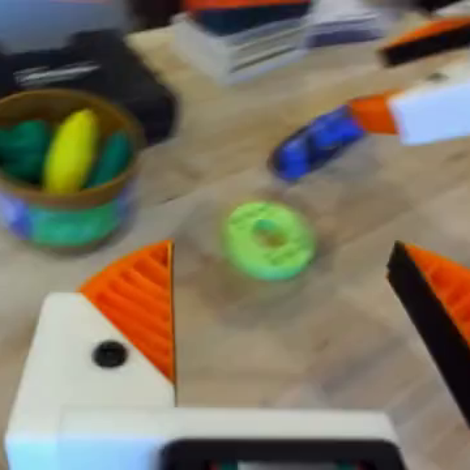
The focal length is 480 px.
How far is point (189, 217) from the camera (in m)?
0.498
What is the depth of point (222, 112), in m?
0.624
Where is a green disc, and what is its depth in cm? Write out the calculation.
Location: (269, 236)
Opposite edges: (225, 240), (315, 240)
Apparent span = 315 - 225 = 90 px
Physical span ≈ 9.3 cm
Distance from the camera = focal length × physical span / apparent span = 480 × 9.3 / 90 = 49.6 cm
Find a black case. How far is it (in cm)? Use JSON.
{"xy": [98, 65], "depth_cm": 54.5}
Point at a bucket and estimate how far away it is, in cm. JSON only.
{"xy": [65, 222], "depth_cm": 39.2}
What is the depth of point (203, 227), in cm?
49.2
